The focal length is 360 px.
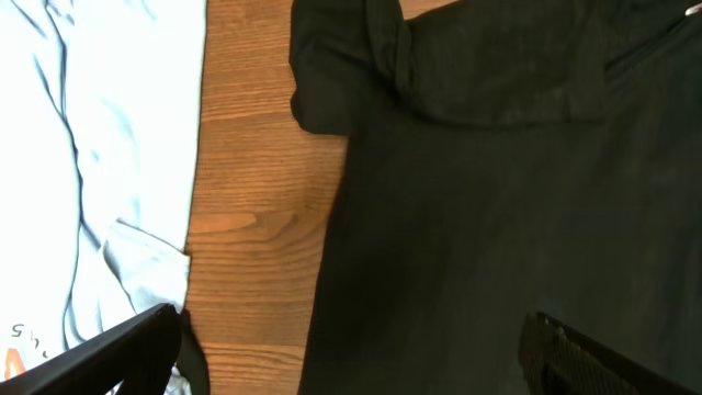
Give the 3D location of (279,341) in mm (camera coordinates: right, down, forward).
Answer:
(-67, 132, 328)

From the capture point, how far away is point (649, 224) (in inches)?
10.92

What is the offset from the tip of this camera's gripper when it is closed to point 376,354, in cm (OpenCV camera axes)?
(2.3, 10.4, 21.9)

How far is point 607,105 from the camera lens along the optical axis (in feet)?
0.91

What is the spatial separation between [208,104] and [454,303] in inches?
11.09

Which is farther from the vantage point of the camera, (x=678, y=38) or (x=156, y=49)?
(x=156, y=49)

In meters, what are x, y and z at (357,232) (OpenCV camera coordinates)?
(0.004, 0.029, 0.312)

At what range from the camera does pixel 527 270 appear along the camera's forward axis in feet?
0.96

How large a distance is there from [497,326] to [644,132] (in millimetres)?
192

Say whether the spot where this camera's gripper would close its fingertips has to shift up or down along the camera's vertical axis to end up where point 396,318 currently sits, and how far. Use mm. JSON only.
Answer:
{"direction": "down", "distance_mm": 71}

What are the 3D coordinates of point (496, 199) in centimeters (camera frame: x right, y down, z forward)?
(11.9, 0.0, 29.4)

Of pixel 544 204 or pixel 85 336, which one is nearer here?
pixel 544 204

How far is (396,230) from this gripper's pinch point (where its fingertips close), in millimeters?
215

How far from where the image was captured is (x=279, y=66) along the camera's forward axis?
1.034 feet

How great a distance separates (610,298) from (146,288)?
39.9 cm

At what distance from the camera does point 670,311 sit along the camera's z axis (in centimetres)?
27.8

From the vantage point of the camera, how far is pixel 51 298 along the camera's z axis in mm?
329

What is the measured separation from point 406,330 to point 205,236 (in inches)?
7.98

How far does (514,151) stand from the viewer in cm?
28.9

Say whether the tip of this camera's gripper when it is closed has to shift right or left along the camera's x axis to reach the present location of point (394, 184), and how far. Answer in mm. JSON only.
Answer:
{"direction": "right", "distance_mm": 37}

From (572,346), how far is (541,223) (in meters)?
0.24

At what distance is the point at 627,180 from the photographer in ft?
0.91

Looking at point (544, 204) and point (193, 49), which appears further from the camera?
point (193, 49)

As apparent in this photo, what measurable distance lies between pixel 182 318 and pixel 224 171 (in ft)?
0.48

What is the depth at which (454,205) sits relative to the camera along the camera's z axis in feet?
0.98
